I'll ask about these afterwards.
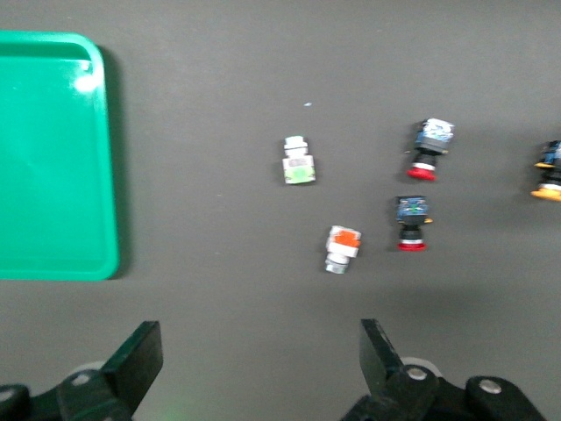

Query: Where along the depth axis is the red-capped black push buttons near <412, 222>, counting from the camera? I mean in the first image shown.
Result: Around 46.3 cm
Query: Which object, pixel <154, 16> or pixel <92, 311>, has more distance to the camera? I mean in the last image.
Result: Pixel <92, 311>
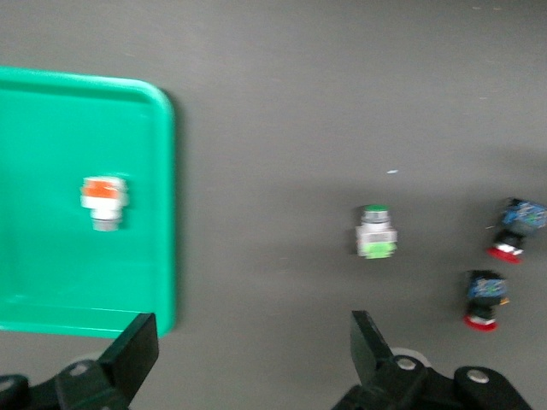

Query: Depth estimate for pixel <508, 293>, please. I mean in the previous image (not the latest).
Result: Around 51.2 cm
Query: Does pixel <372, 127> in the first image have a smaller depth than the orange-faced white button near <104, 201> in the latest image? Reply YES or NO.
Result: NO
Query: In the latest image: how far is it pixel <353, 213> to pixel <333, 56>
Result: Around 18.9 cm
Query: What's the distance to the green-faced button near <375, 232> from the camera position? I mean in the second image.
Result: Around 40.3 cm
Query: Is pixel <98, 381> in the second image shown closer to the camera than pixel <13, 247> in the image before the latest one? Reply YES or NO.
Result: YES
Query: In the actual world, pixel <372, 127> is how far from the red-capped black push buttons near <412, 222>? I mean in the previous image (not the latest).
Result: Around 14.1 cm
